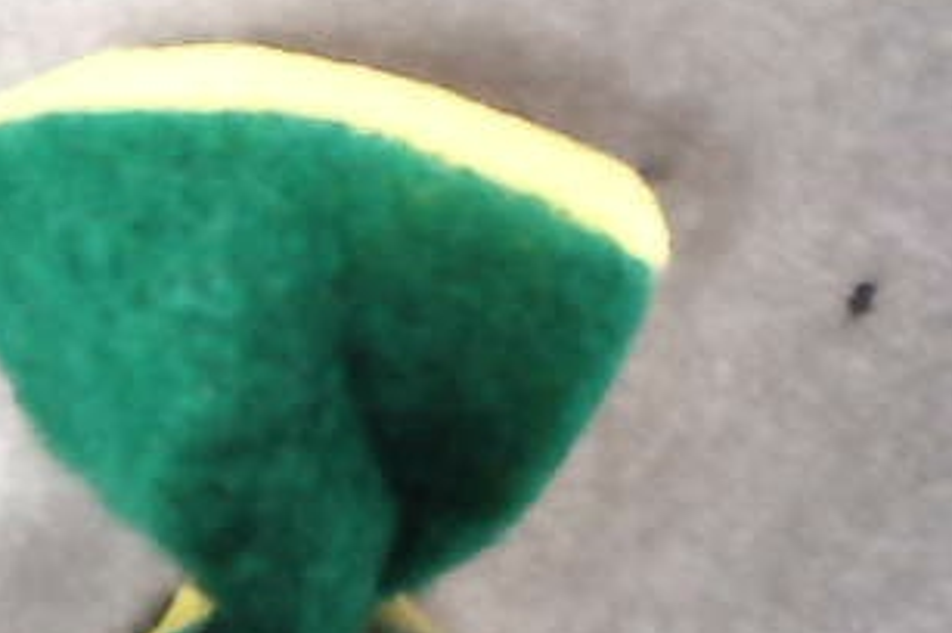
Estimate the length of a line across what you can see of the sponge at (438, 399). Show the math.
True size ≈ 5.2 cm
Opposite edges: (153, 536), (646, 300)
Size in pixels = sqrt((646 - 153)^2 + (536 - 300)^2) = 547 px
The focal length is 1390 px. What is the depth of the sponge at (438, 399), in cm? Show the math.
Depth = focal length * true size / size in pixels = 1390 * 5.2 / 547 = 13.2 cm
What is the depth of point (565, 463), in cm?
14.1
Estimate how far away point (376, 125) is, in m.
0.133
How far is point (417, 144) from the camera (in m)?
0.132
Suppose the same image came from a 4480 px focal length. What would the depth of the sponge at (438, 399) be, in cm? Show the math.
Depth = focal length * true size / size in pixels = 4480 * 5.2 / 547 = 42.6 cm
